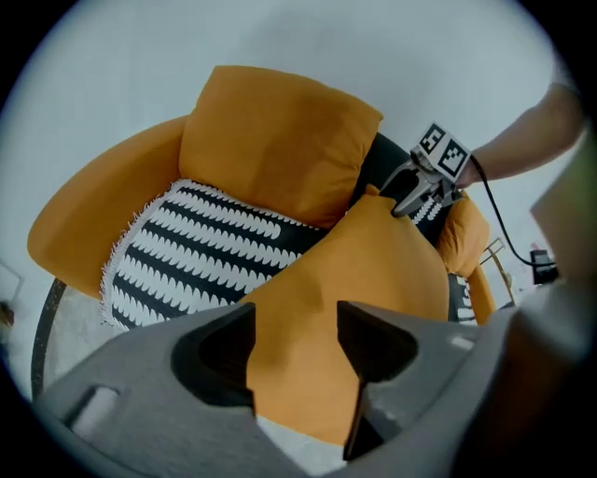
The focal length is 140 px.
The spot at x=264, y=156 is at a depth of 0.29 meters.
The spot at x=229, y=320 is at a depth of 0.06 meters.
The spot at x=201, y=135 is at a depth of 0.26 meters.
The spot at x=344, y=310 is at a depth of 0.08 meters.
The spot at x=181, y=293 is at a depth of 0.19 meters.
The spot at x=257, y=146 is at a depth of 0.28 meters.
